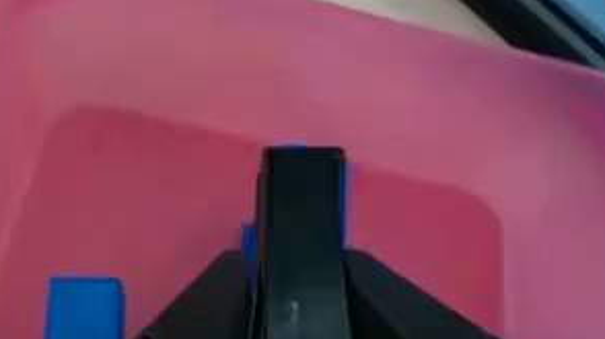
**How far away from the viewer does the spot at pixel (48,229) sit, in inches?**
8.1 in

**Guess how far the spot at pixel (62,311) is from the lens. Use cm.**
13.7 cm

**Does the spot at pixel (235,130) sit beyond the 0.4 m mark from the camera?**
no

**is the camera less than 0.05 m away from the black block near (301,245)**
no

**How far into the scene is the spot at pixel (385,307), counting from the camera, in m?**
0.085 m

